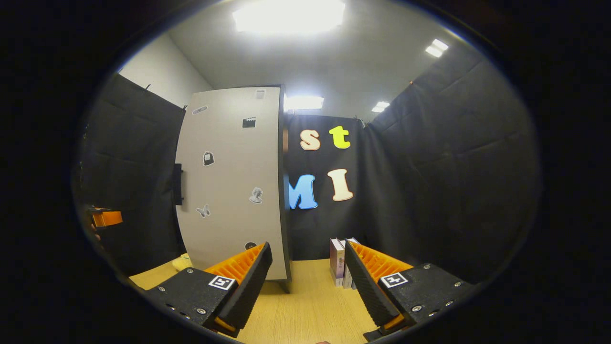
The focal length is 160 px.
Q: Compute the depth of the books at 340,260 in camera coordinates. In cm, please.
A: 48.4 cm
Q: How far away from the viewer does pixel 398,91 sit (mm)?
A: 2010 mm
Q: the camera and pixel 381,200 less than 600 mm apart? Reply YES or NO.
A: NO
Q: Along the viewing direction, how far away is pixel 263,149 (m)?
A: 0.420 m
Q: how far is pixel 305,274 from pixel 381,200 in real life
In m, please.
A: 0.740 m
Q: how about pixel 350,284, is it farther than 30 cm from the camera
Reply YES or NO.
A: YES
